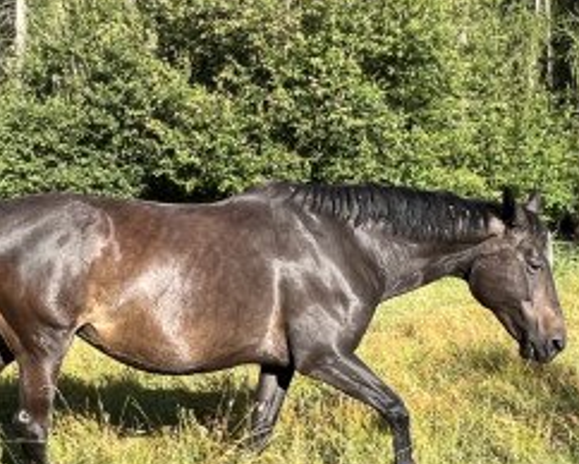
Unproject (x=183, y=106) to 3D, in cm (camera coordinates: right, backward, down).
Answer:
(-262, -2032, -297)

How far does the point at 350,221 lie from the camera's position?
5.27 m

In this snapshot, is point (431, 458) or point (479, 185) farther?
point (479, 185)

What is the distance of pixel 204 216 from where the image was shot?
498 cm

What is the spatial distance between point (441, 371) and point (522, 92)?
21935 millimetres

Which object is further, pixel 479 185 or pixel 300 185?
pixel 479 185

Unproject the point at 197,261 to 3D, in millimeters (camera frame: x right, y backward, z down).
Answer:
(-538, -4788, 175)

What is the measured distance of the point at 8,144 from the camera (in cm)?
2174

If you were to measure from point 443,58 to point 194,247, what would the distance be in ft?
60.5

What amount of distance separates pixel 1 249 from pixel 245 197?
155 centimetres

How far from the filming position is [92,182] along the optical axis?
69.2 feet

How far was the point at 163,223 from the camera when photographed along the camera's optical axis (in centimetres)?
485

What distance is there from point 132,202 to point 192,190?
1588cm

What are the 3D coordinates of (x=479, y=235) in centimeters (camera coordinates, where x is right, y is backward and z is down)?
(115, -549, 5)

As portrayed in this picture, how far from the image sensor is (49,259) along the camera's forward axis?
4.50m

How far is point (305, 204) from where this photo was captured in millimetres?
5223

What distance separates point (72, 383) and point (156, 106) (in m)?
14.8

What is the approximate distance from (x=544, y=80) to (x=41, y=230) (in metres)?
28.4

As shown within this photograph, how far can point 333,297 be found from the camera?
195 inches

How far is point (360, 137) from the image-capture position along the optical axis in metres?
20.6
